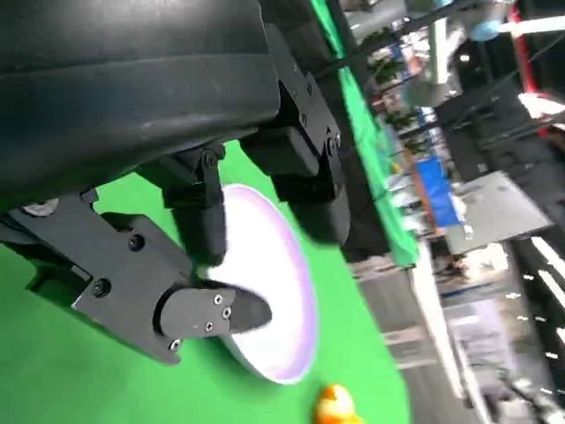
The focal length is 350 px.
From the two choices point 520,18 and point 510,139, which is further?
point 520,18

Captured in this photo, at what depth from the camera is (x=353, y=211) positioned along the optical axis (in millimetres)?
1097

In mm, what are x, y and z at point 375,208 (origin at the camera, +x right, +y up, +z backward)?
(273, 14, -1079)

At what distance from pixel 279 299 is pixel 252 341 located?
0.255 feet

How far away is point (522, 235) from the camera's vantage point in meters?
1.27

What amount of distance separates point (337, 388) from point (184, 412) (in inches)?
8.84

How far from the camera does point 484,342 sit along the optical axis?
5278 millimetres

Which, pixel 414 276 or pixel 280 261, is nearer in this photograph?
pixel 280 261

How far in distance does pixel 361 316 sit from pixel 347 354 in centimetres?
13.6

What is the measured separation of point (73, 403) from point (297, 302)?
26.3cm

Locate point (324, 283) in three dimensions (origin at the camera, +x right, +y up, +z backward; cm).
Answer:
(5.8, -10.9, -54.3)

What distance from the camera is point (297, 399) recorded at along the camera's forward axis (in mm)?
357

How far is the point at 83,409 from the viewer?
0.576 ft

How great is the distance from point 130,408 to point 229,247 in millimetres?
159

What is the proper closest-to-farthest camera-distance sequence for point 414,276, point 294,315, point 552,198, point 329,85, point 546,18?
point 294,315, point 329,85, point 414,276, point 552,198, point 546,18

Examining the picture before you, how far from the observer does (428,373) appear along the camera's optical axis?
1.49m

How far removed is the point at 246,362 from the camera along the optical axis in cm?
26.5

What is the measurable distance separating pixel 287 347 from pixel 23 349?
0.792 ft

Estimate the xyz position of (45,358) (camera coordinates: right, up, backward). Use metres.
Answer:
(-0.118, -0.071, -0.168)

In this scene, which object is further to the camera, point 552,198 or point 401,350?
point 552,198

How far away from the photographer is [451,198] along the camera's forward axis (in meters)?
1.10

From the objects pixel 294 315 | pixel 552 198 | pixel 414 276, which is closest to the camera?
pixel 294 315

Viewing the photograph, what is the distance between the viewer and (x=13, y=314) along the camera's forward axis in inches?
6.40
